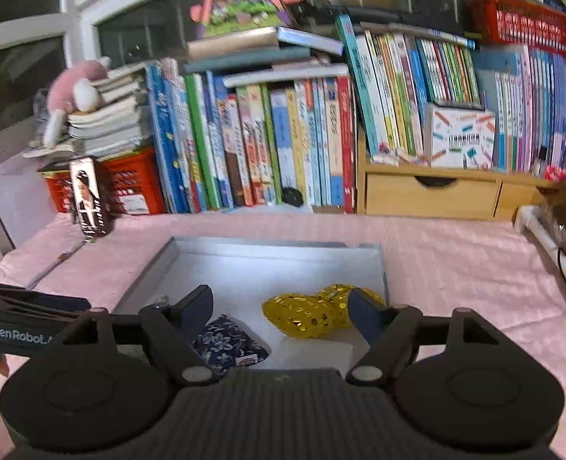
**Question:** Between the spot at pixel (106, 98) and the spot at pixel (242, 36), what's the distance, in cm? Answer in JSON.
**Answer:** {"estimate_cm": 29.0}

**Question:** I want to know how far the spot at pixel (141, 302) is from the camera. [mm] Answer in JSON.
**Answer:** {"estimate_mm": 335}

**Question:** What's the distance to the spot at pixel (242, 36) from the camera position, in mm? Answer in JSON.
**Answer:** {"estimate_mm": 406}

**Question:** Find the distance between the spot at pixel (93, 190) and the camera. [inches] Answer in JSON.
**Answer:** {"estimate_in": 18.7}

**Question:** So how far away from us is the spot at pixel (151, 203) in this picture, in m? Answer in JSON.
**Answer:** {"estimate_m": 0.530}

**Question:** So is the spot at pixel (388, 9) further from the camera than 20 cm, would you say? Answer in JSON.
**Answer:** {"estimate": true}

